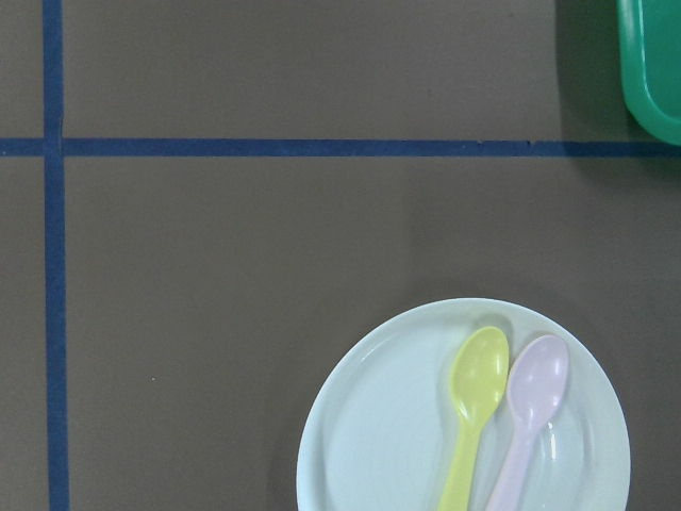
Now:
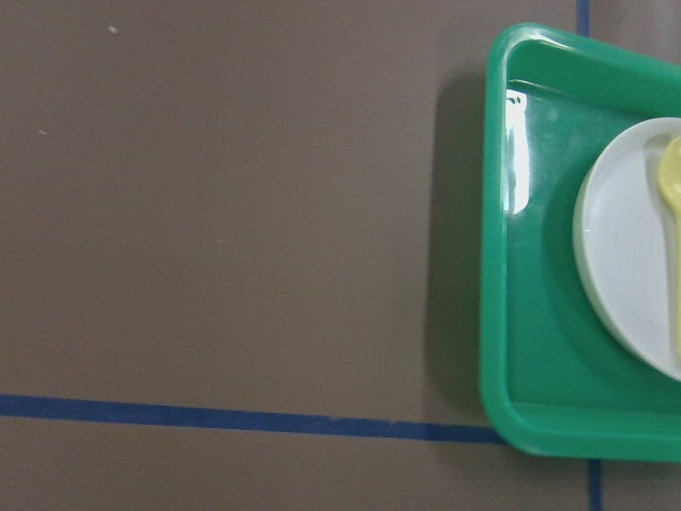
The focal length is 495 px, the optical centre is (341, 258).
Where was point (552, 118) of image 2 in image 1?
out of view
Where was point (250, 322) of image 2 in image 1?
[391, 60]
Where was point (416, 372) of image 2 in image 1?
[550, 95]
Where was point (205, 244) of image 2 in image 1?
out of view
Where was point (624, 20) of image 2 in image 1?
out of view
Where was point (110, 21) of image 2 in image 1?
out of view
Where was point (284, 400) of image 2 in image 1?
[432, 129]
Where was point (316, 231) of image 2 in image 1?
out of view
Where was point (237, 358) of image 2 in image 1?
[385, 94]
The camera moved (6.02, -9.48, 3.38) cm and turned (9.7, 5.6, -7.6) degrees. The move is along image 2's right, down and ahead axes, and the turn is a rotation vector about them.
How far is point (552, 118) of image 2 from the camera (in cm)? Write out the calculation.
In image 1: out of view, so can't triangulate
Estimated depth ~ 33.1 cm
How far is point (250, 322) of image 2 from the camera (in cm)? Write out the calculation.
In image 1: (391, 60)
Lens distortion: small
Corrected for the turn = (391, 60) rotated by (-9.7, -5.6, 7.6) degrees = (360, 157)
Disparity in y = 157 - 322 = -165 px
Pixels from centre = 157 - 258 = -101 px
Depth = (focal length * move down - pixels from centre * move ahead) / disparity = (495 * (-9.48) - (-101) * 3.38) / (-165) = (-4692.6 - (-341.38)) / (-165) = -4351.22 / (-165) = 26.4 cm
